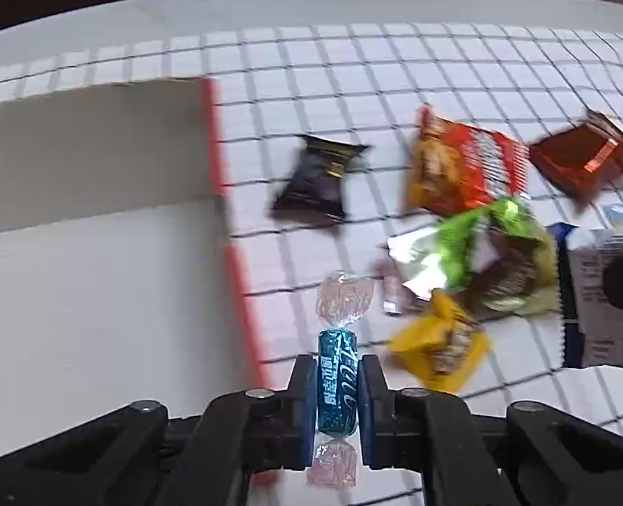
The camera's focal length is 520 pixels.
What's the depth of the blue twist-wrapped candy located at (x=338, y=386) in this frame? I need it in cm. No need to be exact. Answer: about 14 centimeters
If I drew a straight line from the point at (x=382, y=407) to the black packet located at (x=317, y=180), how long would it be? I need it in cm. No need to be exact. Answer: about 26 centimeters
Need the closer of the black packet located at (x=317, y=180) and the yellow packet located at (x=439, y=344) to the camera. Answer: the yellow packet
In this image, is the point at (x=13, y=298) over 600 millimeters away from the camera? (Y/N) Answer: N
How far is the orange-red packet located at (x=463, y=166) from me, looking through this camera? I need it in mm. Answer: about 362 millimeters
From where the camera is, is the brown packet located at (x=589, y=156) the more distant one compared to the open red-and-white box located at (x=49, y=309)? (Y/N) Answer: Y
